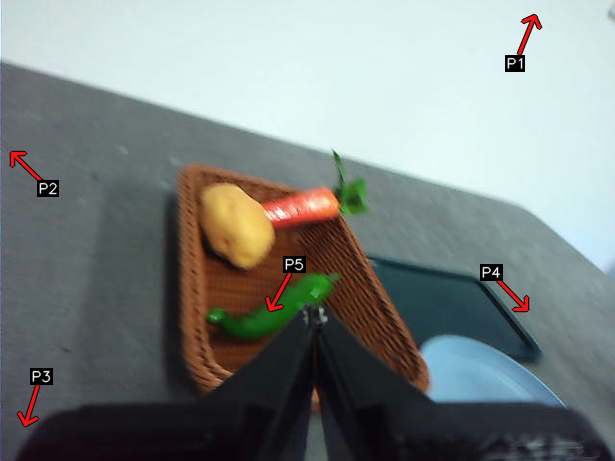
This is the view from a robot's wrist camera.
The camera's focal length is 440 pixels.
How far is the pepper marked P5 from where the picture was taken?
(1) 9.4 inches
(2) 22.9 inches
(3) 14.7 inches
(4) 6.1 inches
3
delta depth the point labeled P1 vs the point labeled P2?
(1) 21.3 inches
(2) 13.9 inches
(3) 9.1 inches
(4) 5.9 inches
2
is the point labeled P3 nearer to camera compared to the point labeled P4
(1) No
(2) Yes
2
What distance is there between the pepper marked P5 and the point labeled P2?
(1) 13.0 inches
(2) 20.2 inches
1
